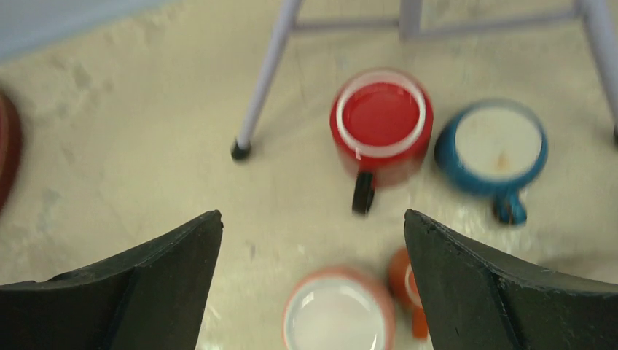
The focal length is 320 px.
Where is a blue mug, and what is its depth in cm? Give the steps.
Location: (490, 152)
Opposite edges: (470, 192), (533, 112)
Span in pixels = √((533 - 470)² + (192 - 112)²) = 102 px
Physical span ≈ 7.9 cm
Distance from the camera = focal length · physical span / span in pixels = 320 · 7.9 / 102 = 24.8 cm
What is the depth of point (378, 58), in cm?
35.6
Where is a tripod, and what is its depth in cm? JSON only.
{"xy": [597, 16], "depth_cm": 19.8}
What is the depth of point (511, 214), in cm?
25.5
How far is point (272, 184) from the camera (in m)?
0.35
